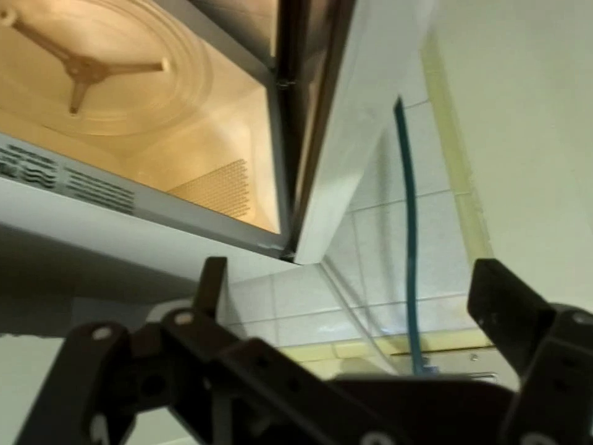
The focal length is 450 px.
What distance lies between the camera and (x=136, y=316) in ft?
1.929

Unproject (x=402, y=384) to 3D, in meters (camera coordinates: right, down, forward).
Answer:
(0.022, 0.034, 0.096)

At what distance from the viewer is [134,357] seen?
10.7 centimetres

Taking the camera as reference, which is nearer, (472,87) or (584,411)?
(584,411)

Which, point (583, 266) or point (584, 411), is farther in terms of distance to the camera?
point (583, 266)

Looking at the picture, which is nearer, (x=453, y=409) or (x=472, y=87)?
(x=453, y=409)

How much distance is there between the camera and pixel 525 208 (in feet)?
1.737

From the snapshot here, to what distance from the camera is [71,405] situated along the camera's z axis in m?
0.082

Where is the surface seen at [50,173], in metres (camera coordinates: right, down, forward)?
(-0.146, -0.029, 0.259)

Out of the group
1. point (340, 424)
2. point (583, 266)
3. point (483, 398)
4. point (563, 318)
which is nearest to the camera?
point (340, 424)

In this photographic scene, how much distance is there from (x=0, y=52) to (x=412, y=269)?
0.469 metres

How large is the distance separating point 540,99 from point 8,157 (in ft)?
1.814

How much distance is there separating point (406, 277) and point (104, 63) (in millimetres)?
389

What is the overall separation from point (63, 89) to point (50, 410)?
1.609ft

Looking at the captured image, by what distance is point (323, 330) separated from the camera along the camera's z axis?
0.544 m

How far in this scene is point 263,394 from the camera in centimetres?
8.2

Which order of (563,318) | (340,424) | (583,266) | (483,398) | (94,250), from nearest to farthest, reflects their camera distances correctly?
(340,424), (483,398), (563,318), (94,250), (583,266)

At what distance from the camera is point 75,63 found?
44.9 centimetres

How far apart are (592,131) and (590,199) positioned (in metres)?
0.080

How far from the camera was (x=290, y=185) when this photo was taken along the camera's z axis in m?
0.495

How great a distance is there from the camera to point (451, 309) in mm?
475

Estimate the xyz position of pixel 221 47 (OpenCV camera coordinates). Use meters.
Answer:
(-0.079, -0.182, 0.468)

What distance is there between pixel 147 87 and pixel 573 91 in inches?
19.27
